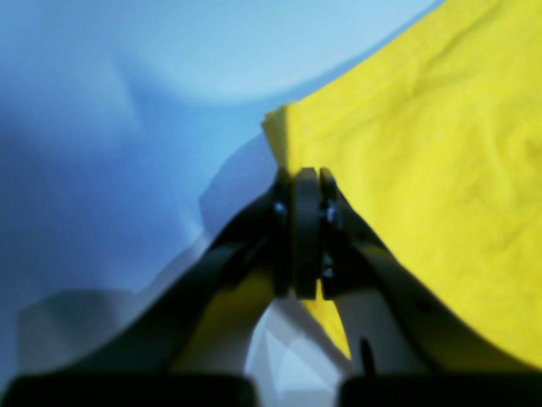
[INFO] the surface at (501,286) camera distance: 147 mm
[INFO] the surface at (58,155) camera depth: 171 mm
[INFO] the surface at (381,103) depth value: 165 mm
